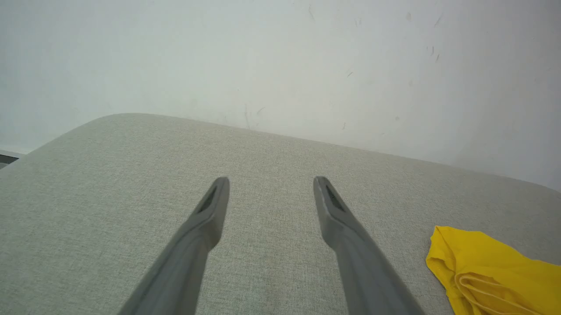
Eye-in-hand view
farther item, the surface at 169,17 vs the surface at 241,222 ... The surface at 169,17
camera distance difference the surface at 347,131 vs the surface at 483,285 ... 0.41 m
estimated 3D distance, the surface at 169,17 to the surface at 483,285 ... 0.67 m
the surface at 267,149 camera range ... 0.37 m
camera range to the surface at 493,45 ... 0.45 m
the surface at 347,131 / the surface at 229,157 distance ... 0.37 m
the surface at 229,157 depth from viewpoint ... 0.33 m
